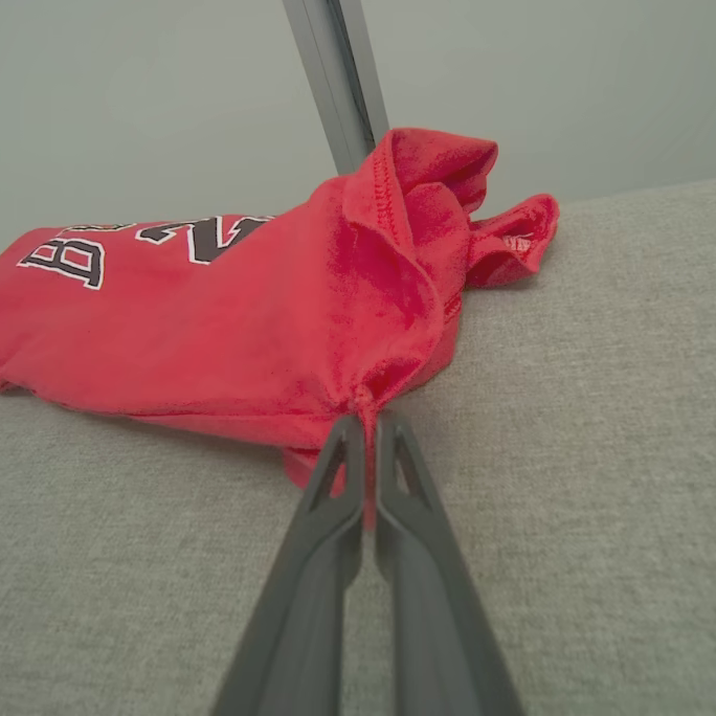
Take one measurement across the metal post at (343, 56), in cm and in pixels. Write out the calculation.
Real size ~ 6.8 cm
Endpoints: (304, 69), (371, 47)
Size in the image = sqrt((371 - 304)**2 + (69 - 47)**2) = 71 px
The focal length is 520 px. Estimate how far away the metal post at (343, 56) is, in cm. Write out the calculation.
Distance = focal length * real size / size in the image = 520 * 6.8 / 71 = 49.8 cm
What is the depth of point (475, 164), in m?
0.185
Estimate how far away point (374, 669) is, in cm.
10.4
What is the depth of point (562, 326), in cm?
17.1
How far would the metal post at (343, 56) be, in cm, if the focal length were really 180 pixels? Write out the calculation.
Distance = focal length * real size / size in the image = 180 * 6.8 / 71 = 17.2 cm
